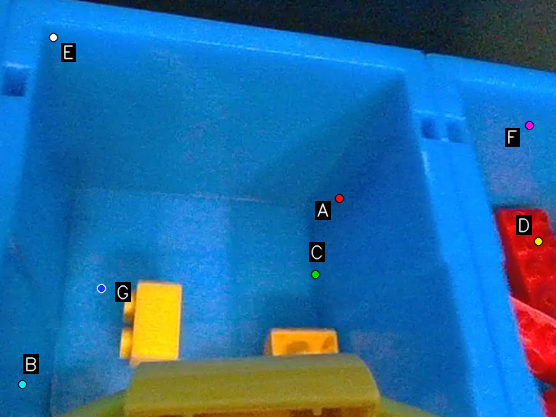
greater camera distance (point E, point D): Point D
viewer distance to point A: 24.6 cm
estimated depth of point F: 23.0 cm
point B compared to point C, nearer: Point B
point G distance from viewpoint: 23.2 cm
